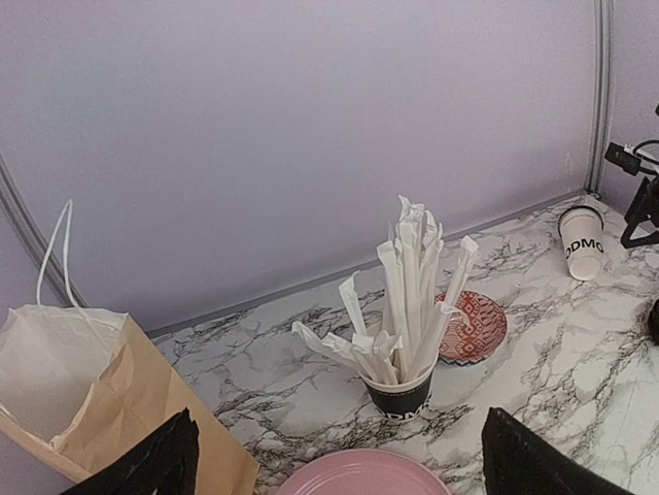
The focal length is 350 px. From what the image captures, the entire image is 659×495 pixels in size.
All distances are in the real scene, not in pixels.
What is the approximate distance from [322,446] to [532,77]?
720mm

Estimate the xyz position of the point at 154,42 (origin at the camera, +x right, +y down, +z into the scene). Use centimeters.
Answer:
(-25.5, -29.7, 38.2)

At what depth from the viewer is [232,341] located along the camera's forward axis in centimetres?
54.6

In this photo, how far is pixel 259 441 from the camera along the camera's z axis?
390mm

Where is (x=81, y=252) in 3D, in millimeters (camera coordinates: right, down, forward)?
(-448, -4, 501)

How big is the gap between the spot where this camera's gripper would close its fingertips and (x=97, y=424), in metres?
0.168

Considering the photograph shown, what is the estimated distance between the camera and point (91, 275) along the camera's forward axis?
20.73 inches

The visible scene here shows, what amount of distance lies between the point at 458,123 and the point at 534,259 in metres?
0.278

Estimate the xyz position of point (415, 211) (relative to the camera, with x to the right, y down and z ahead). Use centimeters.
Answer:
(7.4, -4.0, 31.8)

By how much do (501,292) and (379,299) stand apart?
7.93 inches

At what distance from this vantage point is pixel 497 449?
80 mm

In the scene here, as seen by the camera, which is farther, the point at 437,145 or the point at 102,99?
the point at 437,145

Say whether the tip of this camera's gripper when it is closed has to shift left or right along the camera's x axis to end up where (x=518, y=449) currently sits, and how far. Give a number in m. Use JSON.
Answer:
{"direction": "right", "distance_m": 0.044}

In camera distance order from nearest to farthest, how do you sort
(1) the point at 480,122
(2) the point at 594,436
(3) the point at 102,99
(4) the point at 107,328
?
(4) the point at 107,328, (2) the point at 594,436, (3) the point at 102,99, (1) the point at 480,122

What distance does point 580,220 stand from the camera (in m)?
0.506

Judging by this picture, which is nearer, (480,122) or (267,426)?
(267,426)

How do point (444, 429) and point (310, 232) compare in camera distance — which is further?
point (310, 232)

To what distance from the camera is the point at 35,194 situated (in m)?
0.427

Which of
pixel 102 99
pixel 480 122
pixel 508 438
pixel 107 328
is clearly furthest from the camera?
pixel 480 122

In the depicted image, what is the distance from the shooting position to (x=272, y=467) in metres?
0.359

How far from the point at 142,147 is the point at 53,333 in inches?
11.94

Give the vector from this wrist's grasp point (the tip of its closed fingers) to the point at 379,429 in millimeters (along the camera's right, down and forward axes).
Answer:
(51, 155, 285)

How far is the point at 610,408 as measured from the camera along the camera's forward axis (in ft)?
1.006

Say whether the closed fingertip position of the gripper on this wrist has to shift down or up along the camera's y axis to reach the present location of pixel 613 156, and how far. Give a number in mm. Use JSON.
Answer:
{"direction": "up", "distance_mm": 185}

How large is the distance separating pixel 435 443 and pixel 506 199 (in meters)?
0.532

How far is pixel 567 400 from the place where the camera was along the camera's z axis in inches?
13.29

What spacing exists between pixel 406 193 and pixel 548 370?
37.9 cm
